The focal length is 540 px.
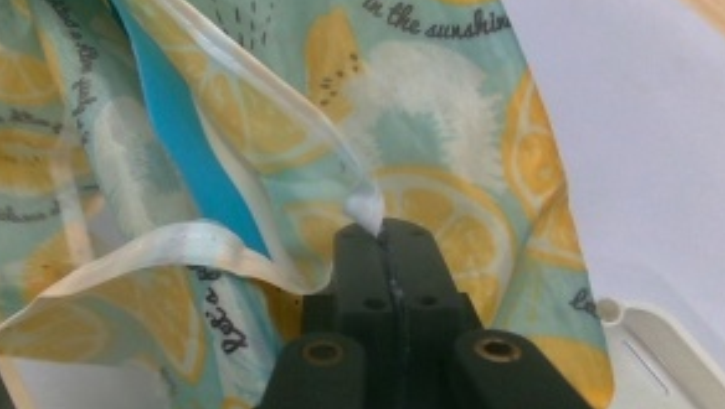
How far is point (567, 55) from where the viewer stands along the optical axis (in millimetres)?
372

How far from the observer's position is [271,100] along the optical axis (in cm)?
11.8

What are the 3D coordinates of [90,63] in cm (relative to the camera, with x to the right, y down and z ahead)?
(-6.6, -3.4, 12.8)

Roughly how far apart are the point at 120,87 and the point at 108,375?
269mm

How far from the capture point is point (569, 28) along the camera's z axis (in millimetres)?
378

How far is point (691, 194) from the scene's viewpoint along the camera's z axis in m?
0.337

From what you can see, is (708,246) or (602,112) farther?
(602,112)

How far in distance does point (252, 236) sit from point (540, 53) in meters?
0.313

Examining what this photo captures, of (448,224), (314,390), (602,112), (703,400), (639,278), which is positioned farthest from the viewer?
(602,112)

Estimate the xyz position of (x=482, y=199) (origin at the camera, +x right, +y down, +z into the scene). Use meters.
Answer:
(0.034, -0.001, 0.157)

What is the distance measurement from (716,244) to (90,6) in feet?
1.131

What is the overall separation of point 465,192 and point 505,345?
88 mm

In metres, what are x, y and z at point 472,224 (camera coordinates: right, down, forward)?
(0.031, 0.006, 0.154)

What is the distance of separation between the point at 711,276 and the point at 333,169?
0.952 ft

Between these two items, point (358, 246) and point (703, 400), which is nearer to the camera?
point (358, 246)

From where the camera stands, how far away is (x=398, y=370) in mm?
82

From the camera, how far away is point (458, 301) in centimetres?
8.4

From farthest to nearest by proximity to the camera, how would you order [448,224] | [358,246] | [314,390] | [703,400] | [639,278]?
1. [639,278]
2. [703,400]
3. [448,224]
4. [358,246]
5. [314,390]

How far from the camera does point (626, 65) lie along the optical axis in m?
0.365

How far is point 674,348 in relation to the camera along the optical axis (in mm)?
289

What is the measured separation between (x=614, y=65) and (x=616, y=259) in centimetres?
13.0

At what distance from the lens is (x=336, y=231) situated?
0.125 meters

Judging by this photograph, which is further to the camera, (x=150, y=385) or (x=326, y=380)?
(x=150, y=385)
